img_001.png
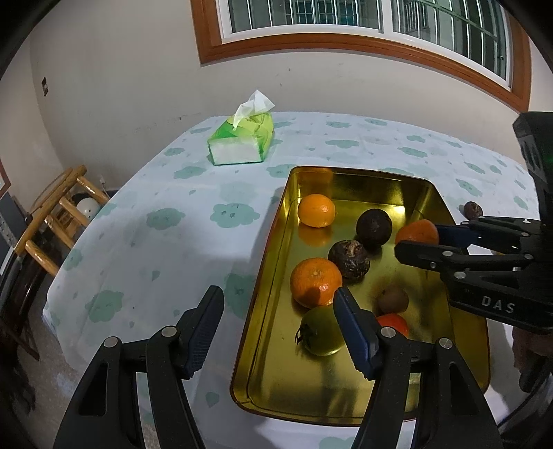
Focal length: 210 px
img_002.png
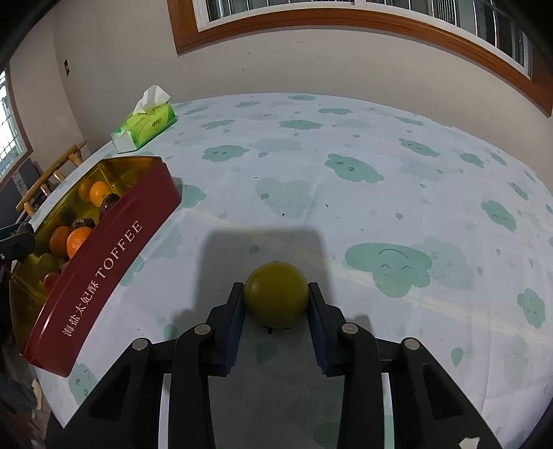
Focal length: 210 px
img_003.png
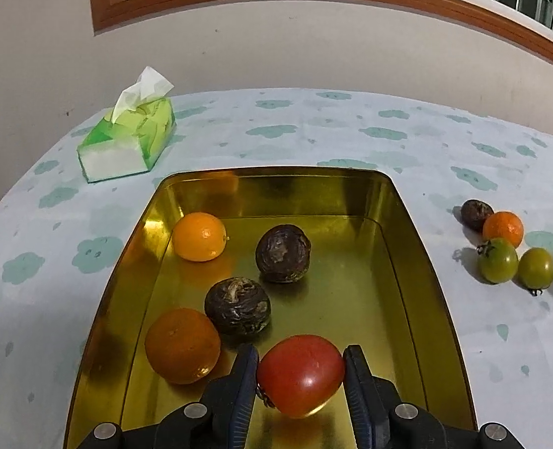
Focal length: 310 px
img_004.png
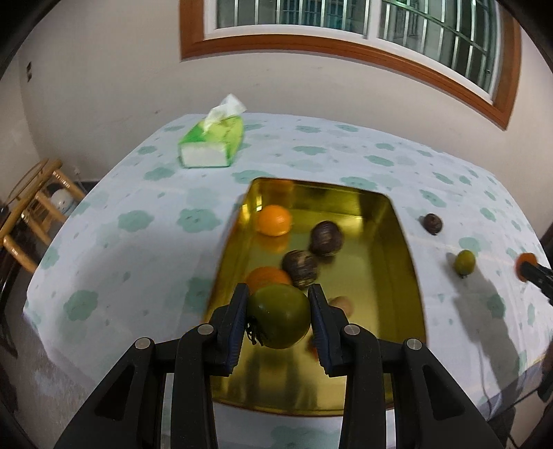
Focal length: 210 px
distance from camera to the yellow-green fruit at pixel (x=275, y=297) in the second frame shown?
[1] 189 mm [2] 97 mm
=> 2
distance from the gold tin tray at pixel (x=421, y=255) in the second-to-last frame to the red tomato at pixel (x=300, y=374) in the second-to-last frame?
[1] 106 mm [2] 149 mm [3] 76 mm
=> 1
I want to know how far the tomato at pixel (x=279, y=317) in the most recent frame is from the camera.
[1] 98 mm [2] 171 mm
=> 1
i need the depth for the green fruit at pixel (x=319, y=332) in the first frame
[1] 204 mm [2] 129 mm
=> 2
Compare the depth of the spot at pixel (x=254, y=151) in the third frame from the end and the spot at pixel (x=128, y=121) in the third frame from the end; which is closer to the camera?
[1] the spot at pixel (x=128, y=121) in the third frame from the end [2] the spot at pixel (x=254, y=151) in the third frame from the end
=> 2
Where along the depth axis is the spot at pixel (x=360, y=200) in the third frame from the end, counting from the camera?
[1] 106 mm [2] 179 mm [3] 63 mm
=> 2
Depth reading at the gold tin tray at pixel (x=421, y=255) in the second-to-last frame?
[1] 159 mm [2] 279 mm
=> 1
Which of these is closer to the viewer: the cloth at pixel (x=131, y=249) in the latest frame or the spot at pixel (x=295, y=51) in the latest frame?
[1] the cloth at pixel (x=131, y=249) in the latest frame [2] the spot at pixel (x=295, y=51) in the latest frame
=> 1
